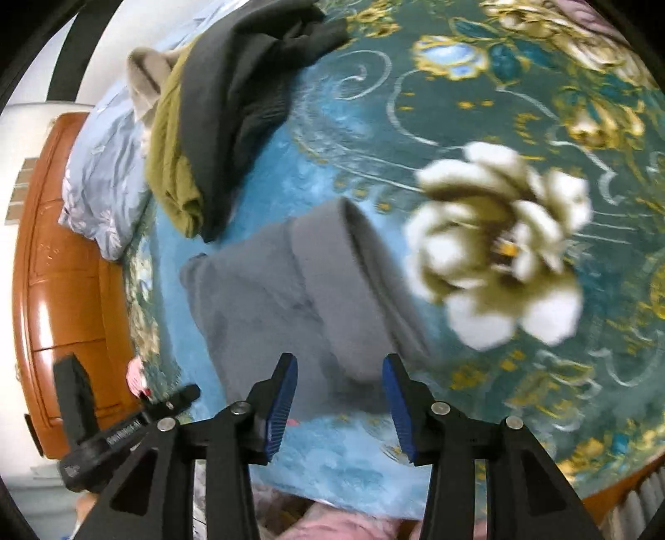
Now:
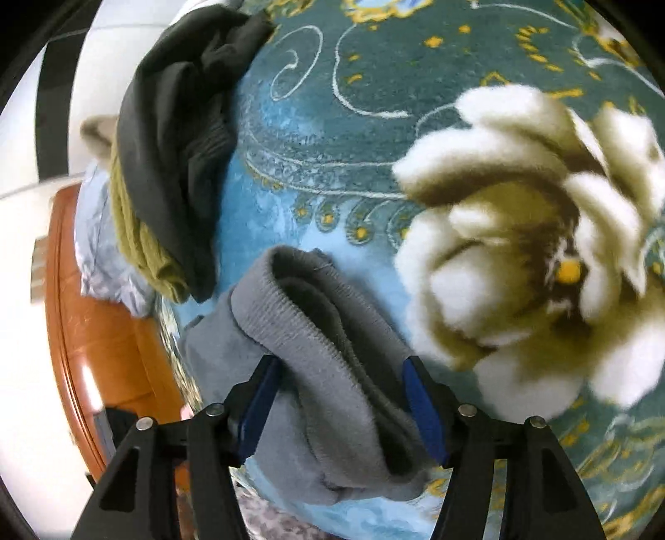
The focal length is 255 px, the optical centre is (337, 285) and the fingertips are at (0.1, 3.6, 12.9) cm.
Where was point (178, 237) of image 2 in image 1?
[213, 176]
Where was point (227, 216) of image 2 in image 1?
[259, 172]
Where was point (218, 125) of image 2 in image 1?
[280, 98]
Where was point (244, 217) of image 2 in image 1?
[280, 177]
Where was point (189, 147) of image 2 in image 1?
[250, 106]
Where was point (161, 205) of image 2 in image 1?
[209, 145]
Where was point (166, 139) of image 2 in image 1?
[237, 92]
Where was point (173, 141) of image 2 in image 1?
[240, 97]
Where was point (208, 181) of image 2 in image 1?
[253, 139]
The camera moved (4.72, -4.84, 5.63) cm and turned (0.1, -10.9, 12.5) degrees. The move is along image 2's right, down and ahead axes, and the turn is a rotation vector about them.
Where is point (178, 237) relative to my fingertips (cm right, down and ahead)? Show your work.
Match in image 1: (213, 176)
Lens distortion: large, but it has little effect on this depth
Without the rotation = (213, 176) rotated by (-0.1, 10.9, -12.5) degrees = (250, 207)
Disparity in x = 250 - 178 = 72 px
Pixels from centre = 250 - 337 = -87 px
Depth = (focal length * move right - pixels from centre * move ahead) / disparity = (255 * 4.72 - (-87) * 5.63) / 72 = (1203.6 - (-489.81)) / 72 = 1693.41 / 72 = 23.5 cm
Right of the camera ≈ -17.4 cm
Down from the camera ≈ -5.3 cm
From the fingertips = (right, down, depth) - fingertips = (-17.4, -5.3, 23.5) - (0.1, 3.6, 12.9) = (-17.5, -8.9, 10.6) cm
Between the fingers? no
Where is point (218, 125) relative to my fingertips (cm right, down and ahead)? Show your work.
Match in image 1: (280, 98)
Lens distortion: large, but it has little effect on this depth
Without the rotation = (280, 98) rotated by (-0.1, 10.9, -12.5) degrees = (292, 117)
Disparity in x = 292 - 218 = 74 px
Pixels from centre = 292 - 337 = -45 px
Depth = (focal length * move right - pixels from centre * move ahead) / disparity = (255 * 4.72 - (-45) * 5.63) / 74 = (1203.6 - (-253.35)) / 74 = 1456.95 / 74 = 19.7 cm
Right of the camera ≈ -11.9 cm
Down from the camera ≈ -16.1 cm
From the fingertips = (right, down, depth) - fingertips = (-11.9, -16.1, 19.7) - (0.1, 3.6, 12.9) = (-12.0, -19.7, 6.8) cm
Between the fingers? no
